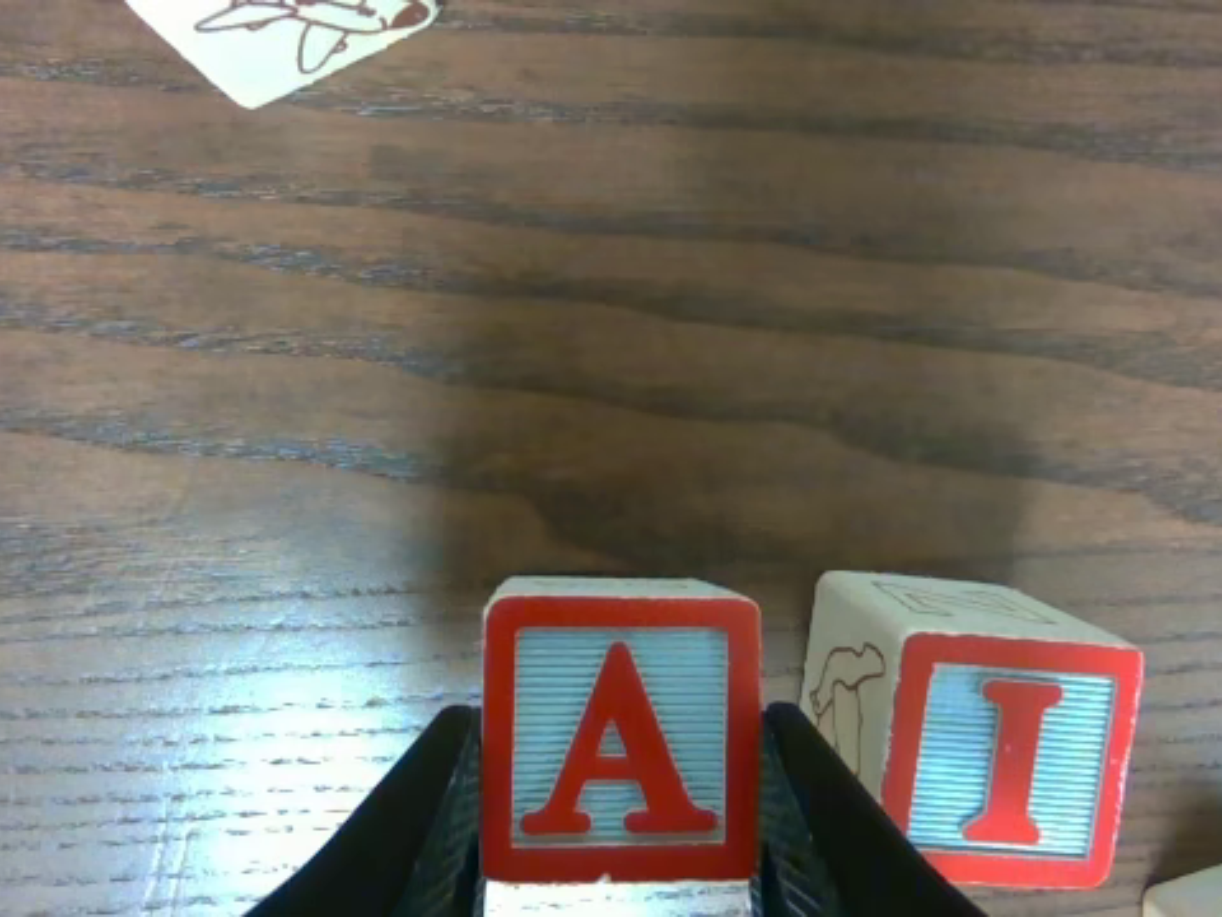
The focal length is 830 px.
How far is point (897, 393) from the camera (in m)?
0.120
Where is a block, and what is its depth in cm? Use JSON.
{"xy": [619, 663], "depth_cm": 8.5}
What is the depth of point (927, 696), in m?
0.093
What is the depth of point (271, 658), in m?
0.117
